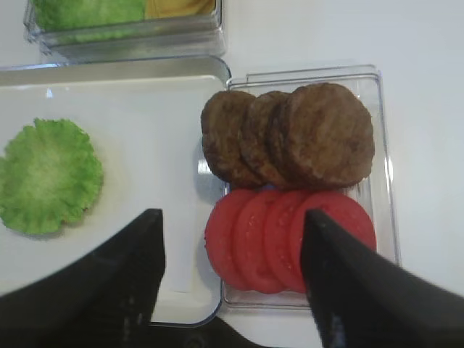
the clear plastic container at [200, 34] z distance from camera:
0.348 m
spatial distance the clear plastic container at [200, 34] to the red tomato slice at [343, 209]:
0.213 m
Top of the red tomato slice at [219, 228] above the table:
0.062 m
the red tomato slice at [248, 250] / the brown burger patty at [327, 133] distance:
0.114 m
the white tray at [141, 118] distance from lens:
0.376 m
